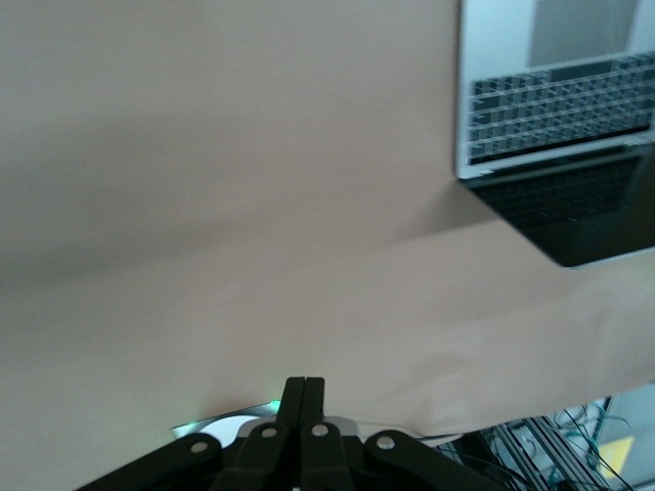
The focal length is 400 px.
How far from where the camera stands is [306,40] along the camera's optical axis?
402mm

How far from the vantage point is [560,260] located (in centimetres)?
36.0

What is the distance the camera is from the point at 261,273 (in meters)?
0.524

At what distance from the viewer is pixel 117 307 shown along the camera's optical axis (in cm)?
50.3

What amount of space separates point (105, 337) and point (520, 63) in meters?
0.618

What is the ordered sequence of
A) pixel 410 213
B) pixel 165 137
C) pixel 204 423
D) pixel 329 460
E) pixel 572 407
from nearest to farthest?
pixel 329 460 < pixel 165 137 < pixel 410 213 < pixel 204 423 < pixel 572 407

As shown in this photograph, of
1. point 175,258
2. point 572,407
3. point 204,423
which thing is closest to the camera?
point 175,258

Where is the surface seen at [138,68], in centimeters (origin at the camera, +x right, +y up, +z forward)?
(-18.7, 17.7, 38.2)

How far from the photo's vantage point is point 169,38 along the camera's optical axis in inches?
14.80

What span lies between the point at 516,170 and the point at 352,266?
0.832 feet

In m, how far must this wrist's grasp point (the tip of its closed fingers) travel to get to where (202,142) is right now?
0.344

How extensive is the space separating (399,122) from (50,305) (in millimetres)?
478

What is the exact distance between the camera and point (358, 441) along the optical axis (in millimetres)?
119

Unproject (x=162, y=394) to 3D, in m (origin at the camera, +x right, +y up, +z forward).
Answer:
(-0.253, -0.217, 0.591)

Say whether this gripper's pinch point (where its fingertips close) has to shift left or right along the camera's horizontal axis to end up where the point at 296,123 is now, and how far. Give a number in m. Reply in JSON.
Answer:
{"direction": "left", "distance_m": 0.028}

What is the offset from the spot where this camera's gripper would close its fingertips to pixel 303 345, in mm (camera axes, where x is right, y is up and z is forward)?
(-31, -83, 439)

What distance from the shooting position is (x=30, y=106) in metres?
0.379

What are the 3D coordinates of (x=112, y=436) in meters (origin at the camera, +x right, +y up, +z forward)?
(-0.340, -0.290, 0.611)

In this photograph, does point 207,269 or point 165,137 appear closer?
point 165,137

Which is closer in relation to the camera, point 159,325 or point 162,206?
point 162,206

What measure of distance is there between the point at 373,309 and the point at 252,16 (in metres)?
0.407

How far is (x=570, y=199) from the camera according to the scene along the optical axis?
1.493ft

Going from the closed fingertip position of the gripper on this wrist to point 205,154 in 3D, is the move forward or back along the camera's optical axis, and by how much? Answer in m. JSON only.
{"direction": "forward", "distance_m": 0.271}

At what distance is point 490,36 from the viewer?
43.4cm

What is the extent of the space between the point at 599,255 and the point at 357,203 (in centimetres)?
26.4

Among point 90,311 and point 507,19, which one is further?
point 90,311

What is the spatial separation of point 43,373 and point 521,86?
2.347 feet
